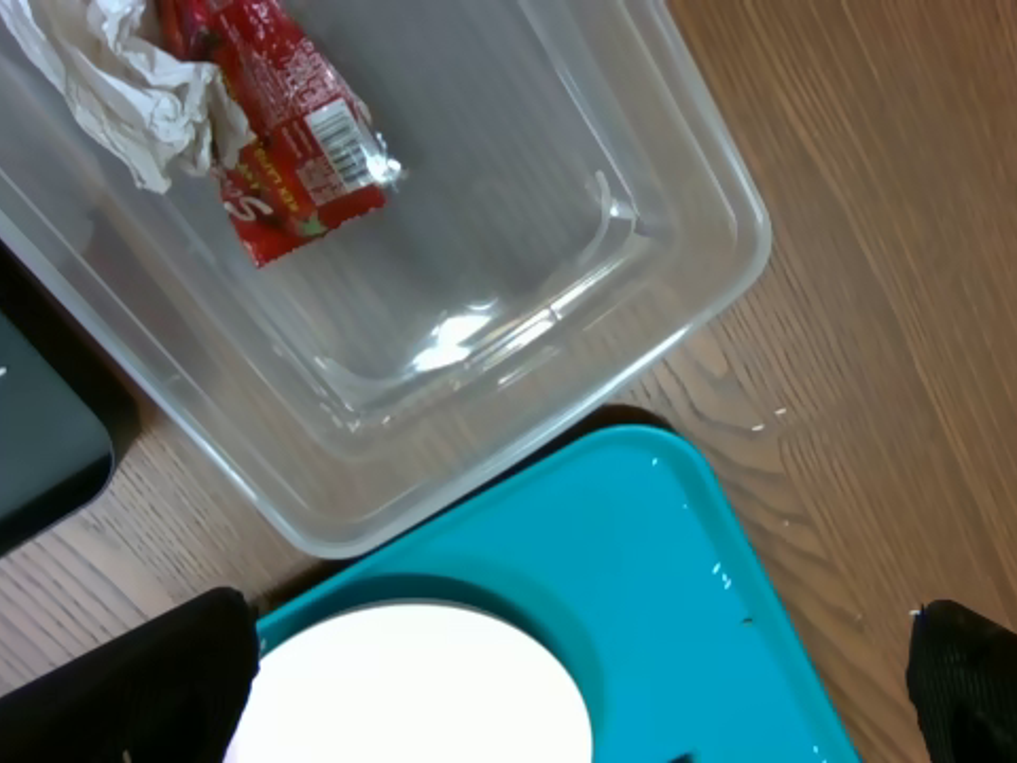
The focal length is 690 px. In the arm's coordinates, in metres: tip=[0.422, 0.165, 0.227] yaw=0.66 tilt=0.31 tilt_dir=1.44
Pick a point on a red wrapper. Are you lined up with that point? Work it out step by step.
Red wrapper: at (278, 128)
Where the gripper would land: (472, 338)
Offset right in the image ≈ -0.070 m
Offset up in the image ≈ 0.086 m
Image right, in the arm's axes = (cos(yaw), sin(yaw)) = (cos(0.66), sin(0.66)) = (0.790, 0.613)
Image up, in the arm's axes = (-sin(yaw), cos(yaw)) = (-0.613, 0.790)
Move = offset right × image right + offset up × image up = -0.070 × (0.790, 0.613) + 0.086 × (-0.613, 0.790) = (-0.108, 0.025) m
Goal = tip + move = (0.422, 0.165) + (-0.108, 0.025) = (0.314, 0.190) m
Distance to move = √((-0.108)² + 0.025²) = 0.111 m
Lined up (within 0.02 m)? 0.111 ≥ 0.02, so no
